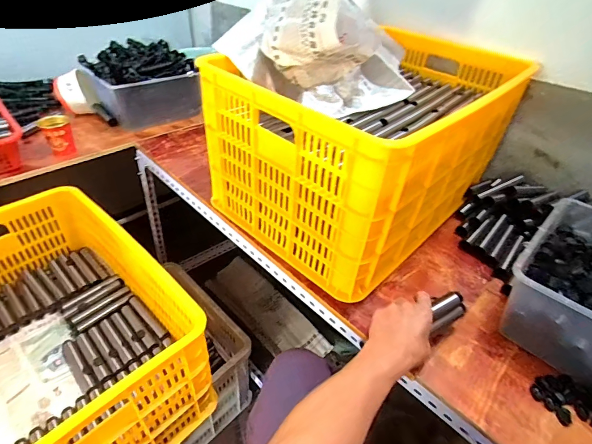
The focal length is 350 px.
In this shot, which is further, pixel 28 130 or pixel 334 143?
pixel 28 130

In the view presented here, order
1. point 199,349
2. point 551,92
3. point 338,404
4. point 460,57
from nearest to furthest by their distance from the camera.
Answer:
point 338,404 → point 199,349 → point 551,92 → point 460,57

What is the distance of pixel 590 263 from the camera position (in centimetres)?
61.7

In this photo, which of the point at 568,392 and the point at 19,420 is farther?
the point at 19,420

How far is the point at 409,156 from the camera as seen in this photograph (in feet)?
1.473

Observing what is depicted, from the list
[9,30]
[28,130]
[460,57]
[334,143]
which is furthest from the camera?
[9,30]

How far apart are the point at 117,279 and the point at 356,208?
27.78 inches

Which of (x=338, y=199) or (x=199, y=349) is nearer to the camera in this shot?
(x=338, y=199)

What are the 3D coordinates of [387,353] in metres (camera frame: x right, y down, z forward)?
(0.111, 0.159, 0.430)

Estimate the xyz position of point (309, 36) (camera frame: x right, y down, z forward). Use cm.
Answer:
(1.9, -26.1, 50.0)

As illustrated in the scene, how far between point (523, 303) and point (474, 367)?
121 mm

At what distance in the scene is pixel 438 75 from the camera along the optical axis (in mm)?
850

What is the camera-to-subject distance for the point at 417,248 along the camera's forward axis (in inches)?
28.75

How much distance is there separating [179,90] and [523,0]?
876 millimetres

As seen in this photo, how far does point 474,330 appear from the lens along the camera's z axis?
594mm

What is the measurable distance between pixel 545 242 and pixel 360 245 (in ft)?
1.155

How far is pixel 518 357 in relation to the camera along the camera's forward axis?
56.5cm

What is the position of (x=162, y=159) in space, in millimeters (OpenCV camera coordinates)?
(-351, -165, 932)

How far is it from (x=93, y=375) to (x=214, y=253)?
0.709 meters

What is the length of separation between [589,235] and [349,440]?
0.629 metres

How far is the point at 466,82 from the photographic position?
2.743ft

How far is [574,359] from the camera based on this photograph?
51.3 cm

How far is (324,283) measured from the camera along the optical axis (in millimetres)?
629
